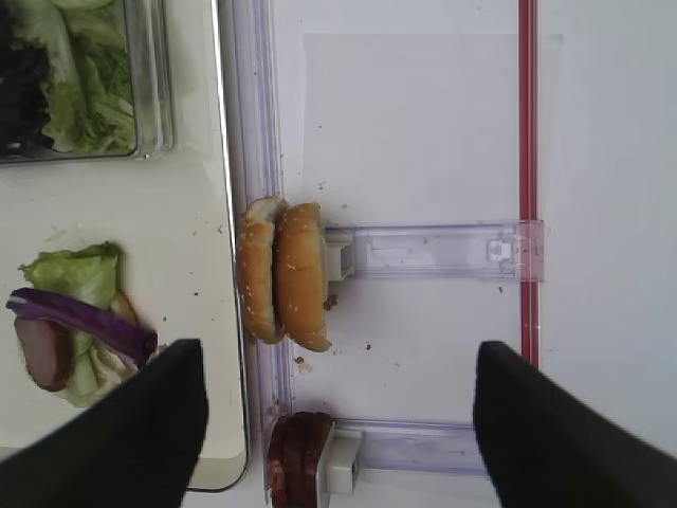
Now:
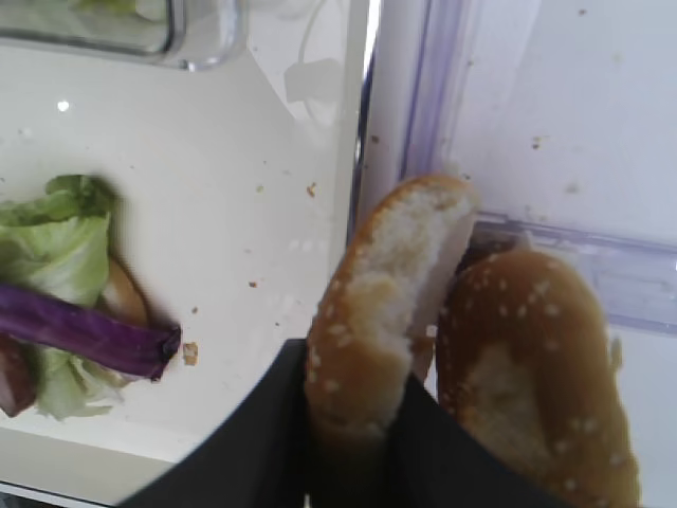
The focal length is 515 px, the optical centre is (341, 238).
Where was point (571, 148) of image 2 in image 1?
[336, 186]
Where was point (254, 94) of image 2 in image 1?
[187, 185]
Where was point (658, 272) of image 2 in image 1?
[400, 244]
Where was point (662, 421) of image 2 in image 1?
[446, 346]
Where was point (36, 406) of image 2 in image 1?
[66, 390]
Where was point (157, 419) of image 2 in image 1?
hidden
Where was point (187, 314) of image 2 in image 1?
[160, 323]
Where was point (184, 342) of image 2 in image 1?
[159, 344]
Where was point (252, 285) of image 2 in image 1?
[195, 294]
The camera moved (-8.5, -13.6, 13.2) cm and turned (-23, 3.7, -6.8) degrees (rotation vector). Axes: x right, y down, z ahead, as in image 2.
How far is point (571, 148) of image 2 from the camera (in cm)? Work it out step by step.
In image 1: (336, 186)
Lens distortion: small
Without the rotation = (336, 186) rotated by (23, -3.7, 6.8) degrees = (320, -47)
Shift in x = 320 - 571 = -251 px
Pixels from centre = 320 - 341 = -21 px
Depth = (focal length * move right - pixels from centre * move ahead) / shift = (515 * (-8.5) - (-21) * 13.2) / (-251) = (-4377.5 - (-277.2)) / (-251) = -4100.3 / (-251) = 16.3 cm
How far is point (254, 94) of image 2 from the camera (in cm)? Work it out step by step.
In image 1: (187, 185)
Lens distortion: small
Without the rotation = (187, 185) rotated by (23, -3.7, 6.8) degrees = (146, -75)
Shift in y = -75 - 94 = -169 px
Pixels from centre = -75 - 238 = -313 px
Depth = (focal length * move down - pixels from centre * move ahead) / shift = (515 * (-13.6) - (-313) * 13.2) / (-169) = (-7004 - (-4131.6)) / (-169) = -2872.4 / (-169) = 17.0 cm
